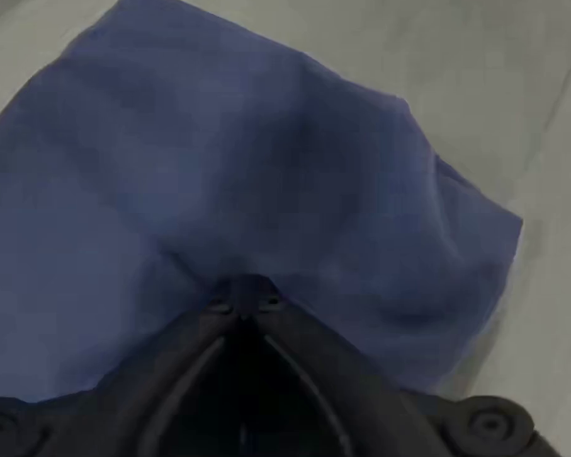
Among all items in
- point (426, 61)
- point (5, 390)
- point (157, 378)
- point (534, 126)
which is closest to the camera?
point (157, 378)

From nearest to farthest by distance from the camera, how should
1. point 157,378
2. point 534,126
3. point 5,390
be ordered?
point 157,378 → point 5,390 → point 534,126

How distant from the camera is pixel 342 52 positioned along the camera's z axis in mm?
179

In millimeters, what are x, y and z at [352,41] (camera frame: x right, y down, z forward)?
(41, -103, 181)

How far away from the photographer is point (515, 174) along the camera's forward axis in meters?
0.139

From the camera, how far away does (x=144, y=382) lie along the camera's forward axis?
68 mm

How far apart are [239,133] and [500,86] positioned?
0.449 ft

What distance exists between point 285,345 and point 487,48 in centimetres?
18.8

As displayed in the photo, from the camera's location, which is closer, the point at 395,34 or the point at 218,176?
the point at 218,176

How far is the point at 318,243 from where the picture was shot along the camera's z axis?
0.132 meters

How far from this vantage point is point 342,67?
0.175 m

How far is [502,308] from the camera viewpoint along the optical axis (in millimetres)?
121

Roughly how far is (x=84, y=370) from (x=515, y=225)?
0.174m

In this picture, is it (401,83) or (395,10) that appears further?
(395,10)

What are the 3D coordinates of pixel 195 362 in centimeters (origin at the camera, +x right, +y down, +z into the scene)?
(-1.9, 3.1, 7.7)

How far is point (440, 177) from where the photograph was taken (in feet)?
0.435

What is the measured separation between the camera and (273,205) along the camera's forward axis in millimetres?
138

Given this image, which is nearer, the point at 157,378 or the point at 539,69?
the point at 157,378

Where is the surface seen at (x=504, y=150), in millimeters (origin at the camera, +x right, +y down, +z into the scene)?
(101, -29, 144)

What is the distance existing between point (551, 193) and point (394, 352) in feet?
0.317

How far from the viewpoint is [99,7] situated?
0.806ft

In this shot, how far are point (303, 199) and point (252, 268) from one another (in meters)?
0.032

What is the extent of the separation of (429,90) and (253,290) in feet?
0.427
